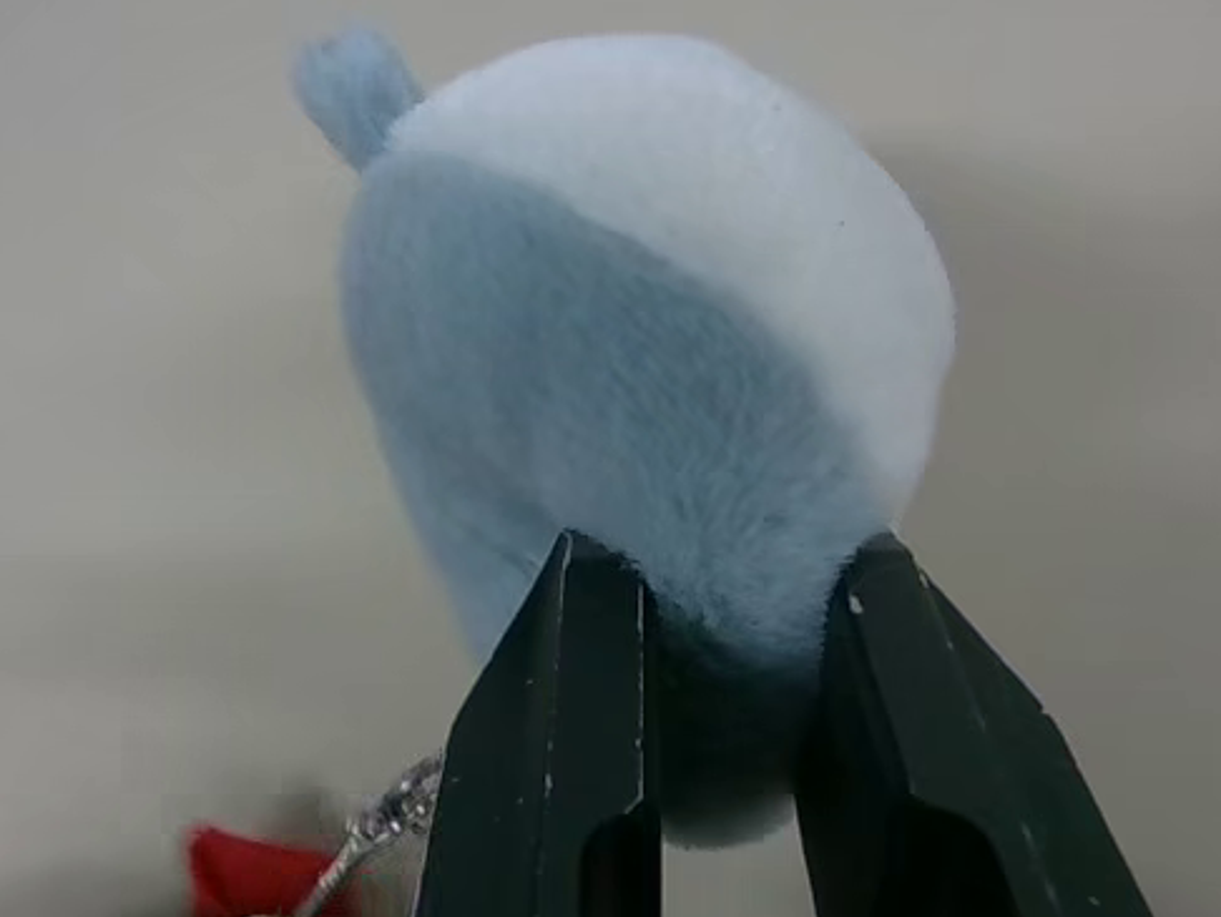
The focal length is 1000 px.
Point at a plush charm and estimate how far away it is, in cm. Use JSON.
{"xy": [649, 312], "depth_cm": 7.3}
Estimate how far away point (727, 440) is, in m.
0.073
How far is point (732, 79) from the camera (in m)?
0.081
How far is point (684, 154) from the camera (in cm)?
7.5
